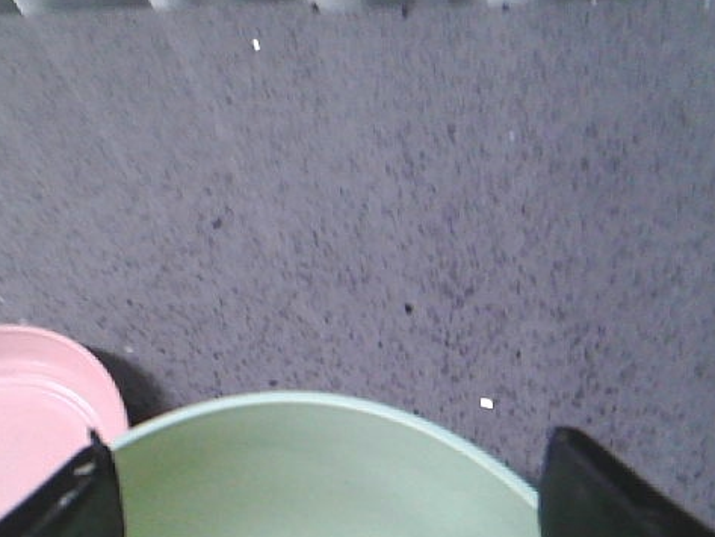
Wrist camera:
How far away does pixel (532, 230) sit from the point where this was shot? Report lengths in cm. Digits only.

35.6

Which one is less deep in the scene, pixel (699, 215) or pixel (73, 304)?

pixel (699, 215)

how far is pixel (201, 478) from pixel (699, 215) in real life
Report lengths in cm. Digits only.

24.5

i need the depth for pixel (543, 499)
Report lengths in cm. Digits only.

11.3

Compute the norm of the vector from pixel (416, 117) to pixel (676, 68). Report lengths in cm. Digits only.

13.6

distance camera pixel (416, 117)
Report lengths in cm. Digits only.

43.0

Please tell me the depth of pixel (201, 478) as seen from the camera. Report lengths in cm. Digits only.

22.6

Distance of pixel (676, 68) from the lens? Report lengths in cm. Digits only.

40.2

